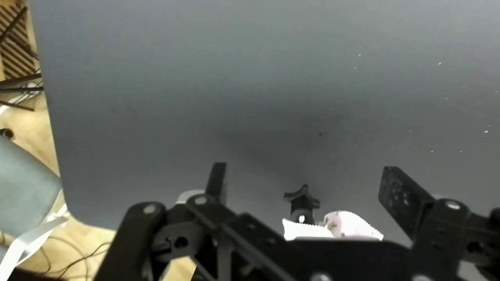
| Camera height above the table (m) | 0.497 |
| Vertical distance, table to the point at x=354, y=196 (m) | 0.000 |
